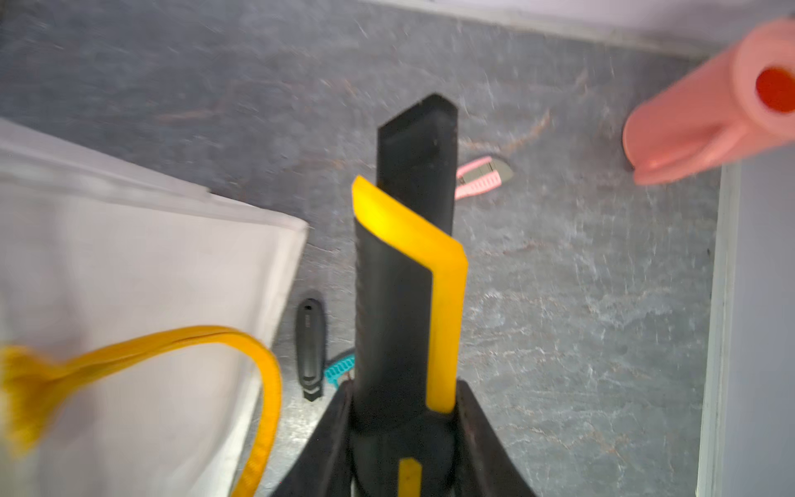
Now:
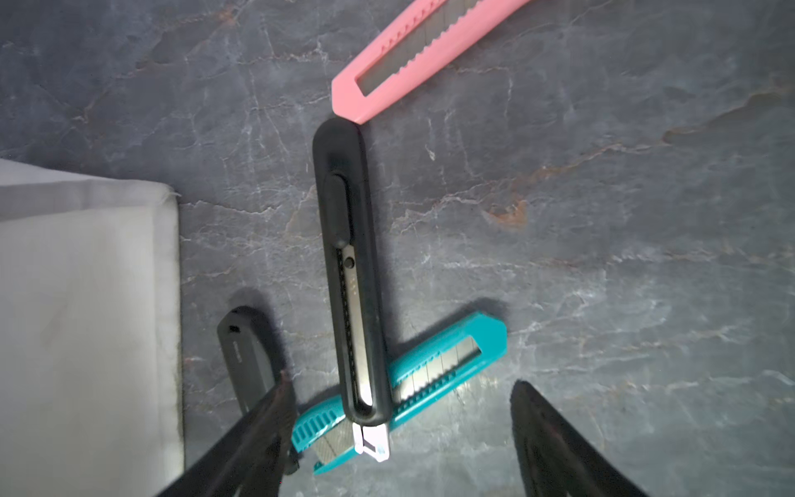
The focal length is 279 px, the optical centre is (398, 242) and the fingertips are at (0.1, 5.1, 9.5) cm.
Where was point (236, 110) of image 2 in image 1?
[331, 202]
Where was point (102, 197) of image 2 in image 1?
[280, 221]
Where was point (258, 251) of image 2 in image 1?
[325, 270]
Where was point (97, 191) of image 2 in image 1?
[277, 218]
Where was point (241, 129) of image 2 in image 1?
[332, 211]
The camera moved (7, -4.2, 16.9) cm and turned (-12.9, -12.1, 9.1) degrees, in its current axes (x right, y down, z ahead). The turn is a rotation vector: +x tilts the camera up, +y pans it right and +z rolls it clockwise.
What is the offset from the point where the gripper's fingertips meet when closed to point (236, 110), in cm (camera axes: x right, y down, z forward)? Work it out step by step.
In image 1: (331, 202)
Lens distortion: small
Corrected for the turn = (331, 202) rotated by (12.9, 12.1, -9.1) degrees = (379, 144)
Disparity in x = 379 − 236 = 143 px
Pixels from centre = 379 − 398 = -19 px
Depth = (focal length × move right − pixels from centre × move ahead) ÷ disparity = (279 × 7 − (-19) × 16.9) ÷ 143 = (1953 − (-321.1)) ÷ 143 = 2274.1 ÷ 143 = 15.9 cm
Right of the camera ≈ -9.3 cm
Down from the camera ≈ -7.0 cm
Offset = (right, down, depth) − fingertips = (-9.3, -7.0, 15.9) − (0.1, 5.1, 9.5) = (-9.4, -12.1, 6.4) cm
Between the fingers? no
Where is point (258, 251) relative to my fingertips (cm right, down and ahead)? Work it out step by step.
In image 1: (325, 270)
Lens distortion: small
Corrected for the turn = (325, 270) rotated by (12.9, 12.1, -9.1) degrees = (386, 213)
Disparity in x = 386 − 258 = 128 px
Pixels from centre = 386 − 398 = -12 px
Depth = (focal length × move right − pixels from centre × move ahead) ÷ disparity = (279 × 7 − (-12) × 16.9) ÷ 128 = (1953 − (-202.8)) ÷ 128 = 2155.8 ÷ 128 = 16.8 cm
Right of the camera = (x − centre x) × depth ÷ focal length = (258 − 398) × 16.8 ÷ 279 = -8.4 cm
Down from the camera = (y − centre y) × depth ÷ focal length = (251 − 242) × 16.8 ÷ 279 = 0.5 cm
Offset = (right, down, depth) − fingertips = (-8.4, 0.5, 16.8) − (0.1, 5.1, 9.5) = (-8.5, -4.6, 7.3) cm
Between the fingers? no
